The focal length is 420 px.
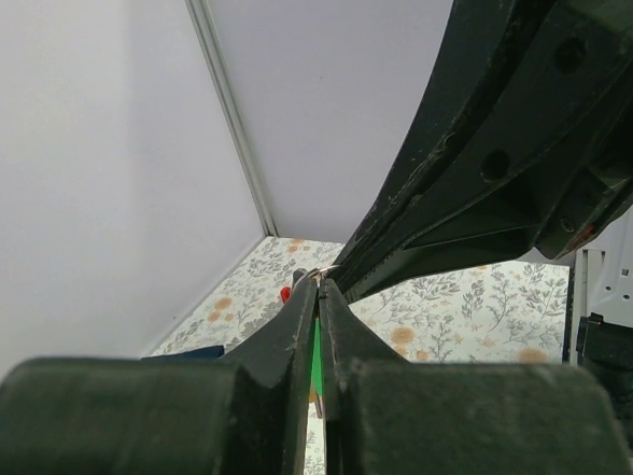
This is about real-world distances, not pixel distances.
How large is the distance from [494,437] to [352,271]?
119mm

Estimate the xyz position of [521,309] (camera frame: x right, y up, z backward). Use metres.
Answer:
(0.350, -0.123, -0.706)

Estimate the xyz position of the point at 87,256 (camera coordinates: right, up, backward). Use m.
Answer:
(-0.400, -0.034, -0.733)

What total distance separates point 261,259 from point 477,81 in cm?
95.0

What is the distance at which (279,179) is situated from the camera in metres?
1.06

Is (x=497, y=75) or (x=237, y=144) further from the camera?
(x=237, y=144)

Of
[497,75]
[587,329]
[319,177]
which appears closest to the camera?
[497,75]

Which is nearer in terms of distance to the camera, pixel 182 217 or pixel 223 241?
pixel 182 217

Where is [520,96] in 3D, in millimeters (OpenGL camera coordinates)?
(49, 34, -99)

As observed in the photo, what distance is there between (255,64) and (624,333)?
807mm

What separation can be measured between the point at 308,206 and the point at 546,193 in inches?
36.88

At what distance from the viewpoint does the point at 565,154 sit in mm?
113

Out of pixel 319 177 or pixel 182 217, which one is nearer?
pixel 182 217

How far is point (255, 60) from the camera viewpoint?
0.89 m

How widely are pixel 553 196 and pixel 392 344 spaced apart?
0.61m

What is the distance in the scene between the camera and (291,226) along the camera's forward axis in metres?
1.13

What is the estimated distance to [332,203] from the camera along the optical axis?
3.348ft

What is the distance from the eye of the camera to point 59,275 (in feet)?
2.28

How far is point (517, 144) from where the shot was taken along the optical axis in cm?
10.4

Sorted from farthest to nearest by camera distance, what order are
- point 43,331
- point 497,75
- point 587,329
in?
point 43,331, point 587,329, point 497,75

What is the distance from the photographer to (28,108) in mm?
629

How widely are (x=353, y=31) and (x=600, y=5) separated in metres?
0.76

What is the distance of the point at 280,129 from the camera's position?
968 millimetres
